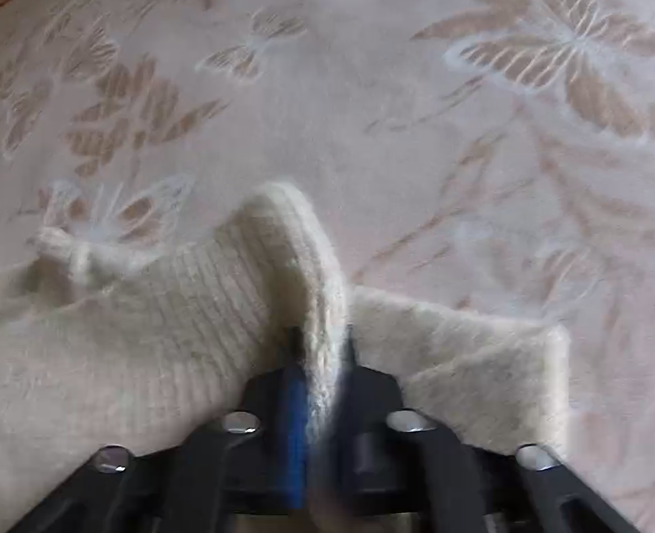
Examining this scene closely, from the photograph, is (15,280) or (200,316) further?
(15,280)

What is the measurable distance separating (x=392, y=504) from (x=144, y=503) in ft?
0.160

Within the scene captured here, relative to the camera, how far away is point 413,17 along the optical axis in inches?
7.74

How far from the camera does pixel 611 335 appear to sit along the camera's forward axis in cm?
11.8

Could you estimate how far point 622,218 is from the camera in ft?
0.429

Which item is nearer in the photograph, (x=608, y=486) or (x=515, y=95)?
(x=608, y=486)

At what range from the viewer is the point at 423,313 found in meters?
0.128

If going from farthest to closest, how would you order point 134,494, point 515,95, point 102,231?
point 102,231 → point 515,95 → point 134,494

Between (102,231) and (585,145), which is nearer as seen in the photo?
(585,145)

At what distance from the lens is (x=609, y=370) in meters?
0.114

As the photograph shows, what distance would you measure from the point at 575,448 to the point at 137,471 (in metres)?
0.125

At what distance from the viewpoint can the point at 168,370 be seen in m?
0.139

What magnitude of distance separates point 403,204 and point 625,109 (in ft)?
0.392

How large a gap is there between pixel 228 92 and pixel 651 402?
0.237m

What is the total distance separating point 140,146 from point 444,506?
0.216 m

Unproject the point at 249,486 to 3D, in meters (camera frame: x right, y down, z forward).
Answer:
(-0.014, 0.041, 0.070)

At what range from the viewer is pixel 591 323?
0.398 ft

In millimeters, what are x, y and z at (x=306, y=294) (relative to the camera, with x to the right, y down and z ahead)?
(-6, 8, 123)

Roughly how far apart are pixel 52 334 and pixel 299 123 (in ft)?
0.495

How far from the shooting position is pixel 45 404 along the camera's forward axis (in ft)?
0.475

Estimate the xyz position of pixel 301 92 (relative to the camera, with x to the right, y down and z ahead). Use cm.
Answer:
(-1.3, -8.4, 19.0)

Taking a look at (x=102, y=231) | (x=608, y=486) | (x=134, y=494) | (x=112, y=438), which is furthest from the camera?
(x=102, y=231)

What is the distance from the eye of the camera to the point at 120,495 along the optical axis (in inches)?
2.48
